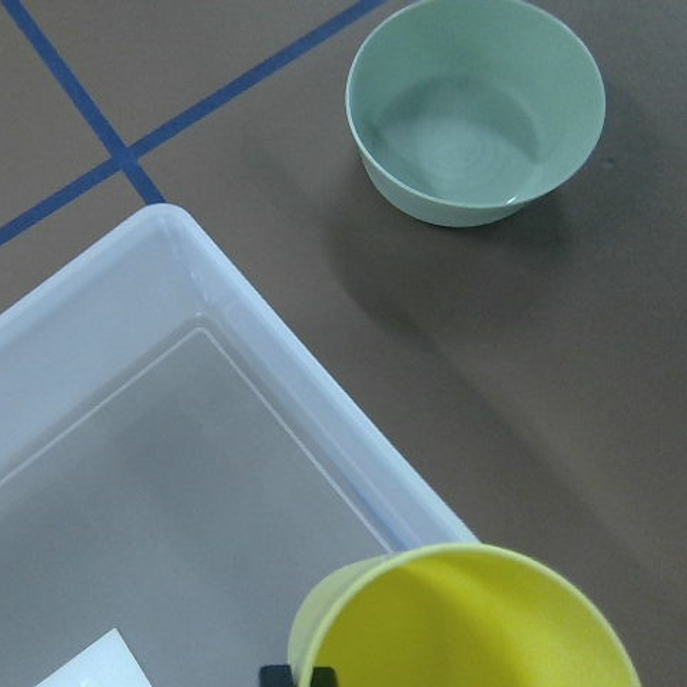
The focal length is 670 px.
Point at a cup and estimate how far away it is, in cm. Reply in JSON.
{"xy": [467, 623], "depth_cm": 21.2}
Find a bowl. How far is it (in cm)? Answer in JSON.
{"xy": [475, 106], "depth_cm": 35.8}
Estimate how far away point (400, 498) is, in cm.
24.1
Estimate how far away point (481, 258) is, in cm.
33.6
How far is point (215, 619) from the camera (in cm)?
29.9
